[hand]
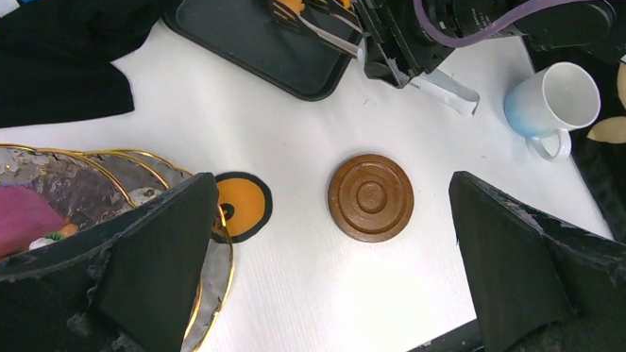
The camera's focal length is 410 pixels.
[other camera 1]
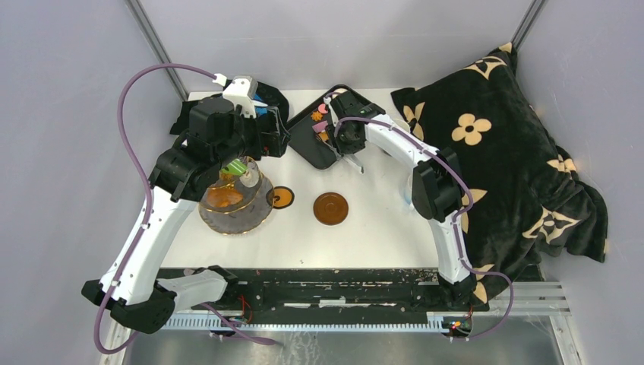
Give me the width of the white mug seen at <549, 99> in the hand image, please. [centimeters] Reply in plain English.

roughly 11.4 cm

